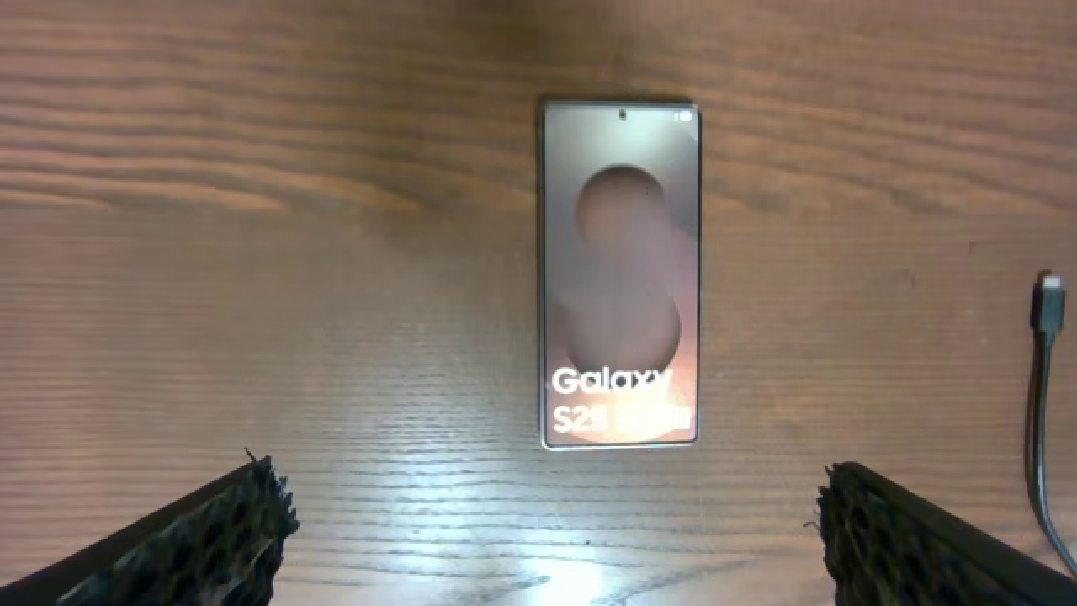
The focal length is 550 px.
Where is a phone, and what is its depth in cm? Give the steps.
Location: (618, 157)
Edge pixels: (620, 103), (620, 446)
Size in the image = 446 − 103 = 343 px
True size ≈ 16.3 cm
Depth = focal length × true size / size in the image = 550 × 16.3 / 343 = 26.1 cm
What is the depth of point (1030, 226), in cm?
29.1
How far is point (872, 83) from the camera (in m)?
0.28
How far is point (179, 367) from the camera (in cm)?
24.5
